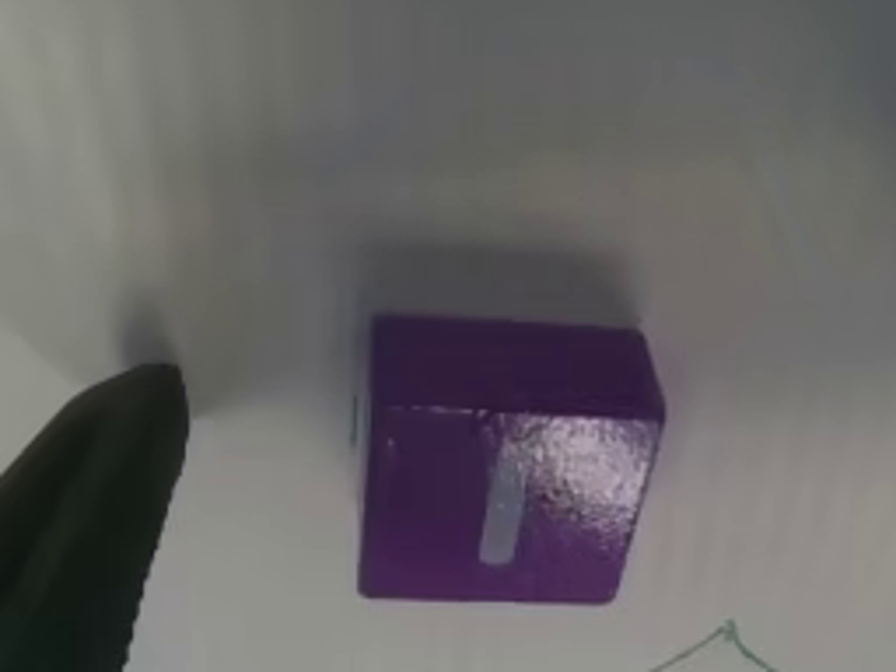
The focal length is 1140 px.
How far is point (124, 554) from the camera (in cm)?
10.7
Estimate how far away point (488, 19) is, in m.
0.10
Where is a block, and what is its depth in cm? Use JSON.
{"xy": [512, 407], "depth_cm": 11.3}
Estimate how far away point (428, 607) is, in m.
0.15
